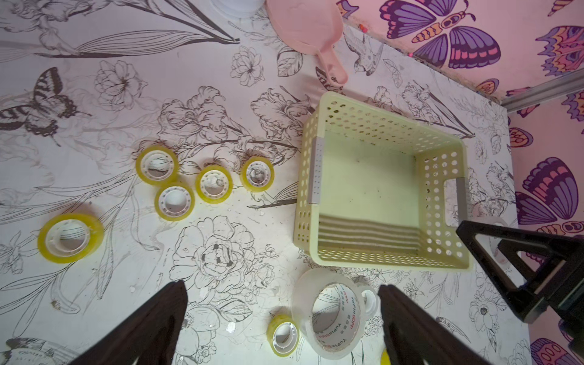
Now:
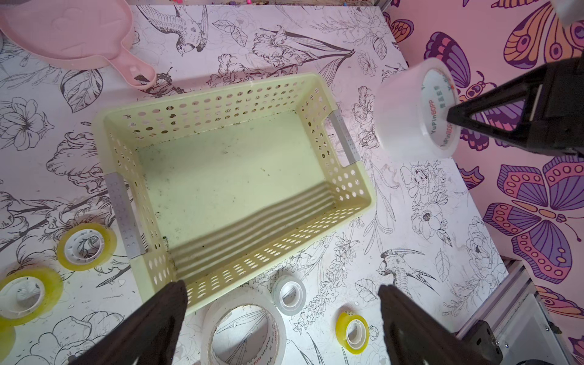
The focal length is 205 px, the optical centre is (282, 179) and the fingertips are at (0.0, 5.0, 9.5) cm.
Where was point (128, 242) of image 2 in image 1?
[315, 190]
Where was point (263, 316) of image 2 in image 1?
[337, 304]
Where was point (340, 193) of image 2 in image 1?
[431, 245]
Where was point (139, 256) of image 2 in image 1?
[317, 204]
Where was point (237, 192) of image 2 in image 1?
[354, 197]
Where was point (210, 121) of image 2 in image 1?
[362, 132]
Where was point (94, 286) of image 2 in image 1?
[246, 205]
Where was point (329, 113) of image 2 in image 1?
[458, 177]
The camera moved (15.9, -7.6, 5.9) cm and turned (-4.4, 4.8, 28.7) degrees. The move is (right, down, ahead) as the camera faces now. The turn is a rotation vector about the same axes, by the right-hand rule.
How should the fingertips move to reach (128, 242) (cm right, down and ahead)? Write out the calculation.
Match in image 1: (315, 190)
Lens distortion: small
With the camera's turn undone = (315, 190) rotated by (4.4, -4.8, -28.7) degrees = (296, 162)
Shift in x = 296 - 128 = 168 px
Pixels from centre = 296 - 282 = 14 px
Depth = (focal length * move right - pixels from centre * move ahead) / shift = (205 * 15.9 - 14 * 5.9) / 168 = (3259.5 - 82.6) / 168 = 3176.9 / 168 = 18.9 cm
Right of the camera ~ -14.2 cm
Down from the camera ~ 5.5 cm
From the fingertips = (right, down, depth) - fingertips = (-14.2, 5.5, 18.9) - (0.0, 5.0, 9.5) = (-14.2, 0.5, 9.4) cm
Would closing now pinch that exact spot? no
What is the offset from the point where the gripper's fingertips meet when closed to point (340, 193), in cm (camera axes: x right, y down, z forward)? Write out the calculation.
Match in image 1: (431, 245)
Lens distortion: small
With the camera's turn undone = (431, 245) rotated by (4.4, -4.8, -28.7) degrees = (414, 156)
Shift in x = 414 - 340 = 74 px
Pixels from centre = 414 - 282 = 132 px
Depth = (focal length * move right - pixels from centre * move ahead) / shift = (205 * 15.9 - 132 * 5.9) / 74 = (3259.5 - 778.8) / 74 = 2480.7 / 74 = 33.5 cm
Right of the camera = (x - centre x) * depth / focal length = (340 - 282) * 33.5 / 205 = 9.5 cm
Down from the camera = (y - centre y) * depth / focal length = (193 - 179) * 33.5 / 205 = 2.3 cm
From the fingertips = (right, down, depth) - fingertips = (9.5, 2.3, 33.5) - (0.0, 5.0, 9.5) = (9.5, -2.7, 24.0) cm
Would closing now pinch that exact spot? no
